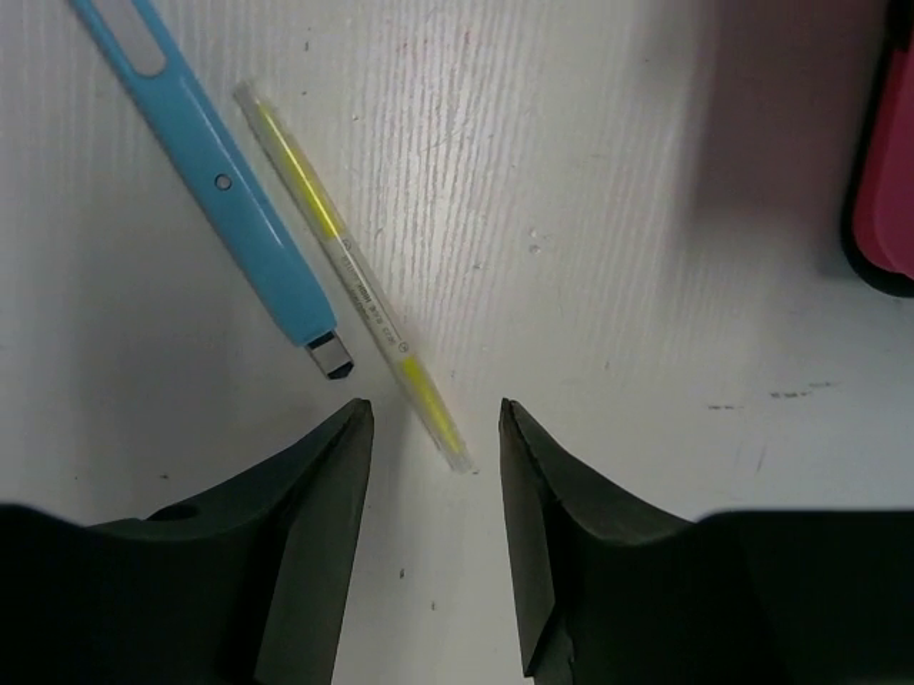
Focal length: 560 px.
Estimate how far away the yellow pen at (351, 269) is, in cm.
19.4
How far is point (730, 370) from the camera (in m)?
0.240
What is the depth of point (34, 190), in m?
0.165
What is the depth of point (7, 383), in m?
0.176
